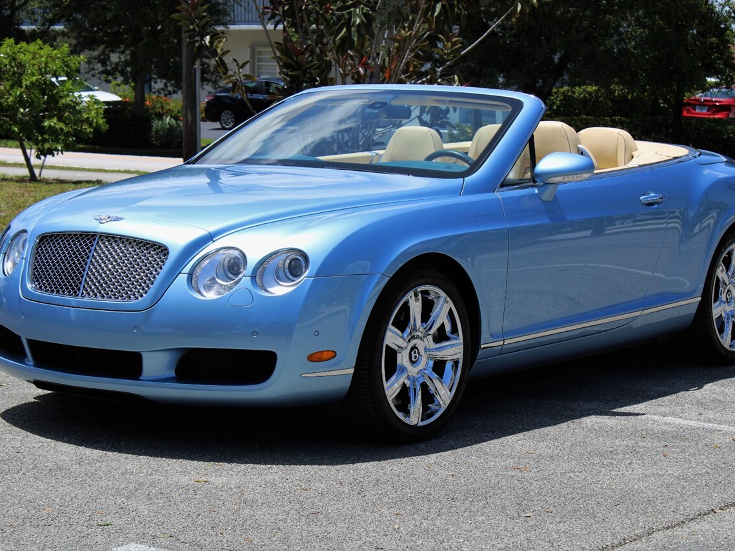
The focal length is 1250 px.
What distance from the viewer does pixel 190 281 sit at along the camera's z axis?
4.76m

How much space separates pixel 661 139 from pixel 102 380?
936 inches

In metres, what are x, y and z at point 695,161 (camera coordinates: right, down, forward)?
(1.83, -0.63, 6.94)

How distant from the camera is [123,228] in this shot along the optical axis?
4.98m

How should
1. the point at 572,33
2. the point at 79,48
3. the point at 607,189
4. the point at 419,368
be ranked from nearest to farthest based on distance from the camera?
1. the point at 419,368
2. the point at 607,189
3. the point at 572,33
4. the point at 79,48

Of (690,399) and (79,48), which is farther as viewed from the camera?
(79,48)

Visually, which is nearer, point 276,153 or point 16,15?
point 276,153

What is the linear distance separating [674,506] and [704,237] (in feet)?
8.67

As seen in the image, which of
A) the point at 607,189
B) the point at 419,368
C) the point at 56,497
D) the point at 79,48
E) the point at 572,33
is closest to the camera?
the point at 56,497

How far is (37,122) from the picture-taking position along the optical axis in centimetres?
1844

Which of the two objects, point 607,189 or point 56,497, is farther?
point 607,189

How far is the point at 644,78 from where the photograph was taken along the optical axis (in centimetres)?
2629

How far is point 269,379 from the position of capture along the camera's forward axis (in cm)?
479

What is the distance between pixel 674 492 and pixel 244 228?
1.90 metres

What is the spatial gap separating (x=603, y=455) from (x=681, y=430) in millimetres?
664

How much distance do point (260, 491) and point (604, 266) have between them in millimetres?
2373

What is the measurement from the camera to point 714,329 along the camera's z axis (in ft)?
23.0

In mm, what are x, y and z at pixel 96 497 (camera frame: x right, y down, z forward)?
(-939, 768, 4356)

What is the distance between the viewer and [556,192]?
5.88 metres

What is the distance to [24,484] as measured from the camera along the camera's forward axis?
448 centimetres

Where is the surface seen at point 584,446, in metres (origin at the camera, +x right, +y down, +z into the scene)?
(0.91, 0.72, 5.24)

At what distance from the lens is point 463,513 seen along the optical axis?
4277 millimetres

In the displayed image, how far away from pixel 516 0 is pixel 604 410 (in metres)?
9.57
